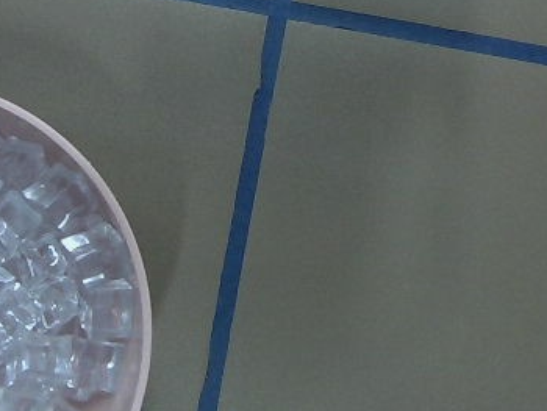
Input: Report the depth value at point (529, 353). Tell me briefly.
Output: Depth: 39.7 cm.
Input: Point (508, 355) is how far from the camera? Tell me briefly.
Output: It's roughly 39.7 cm from the lens.
Input: Looking at this photo, what's the depth of point (166, 174)? Tell me briefly.
Output: About 38.2 cm.
Input: What's the distance to point (530, 218) from the camera position? Tell me briefly.
Output: It's 39.6 cm away.
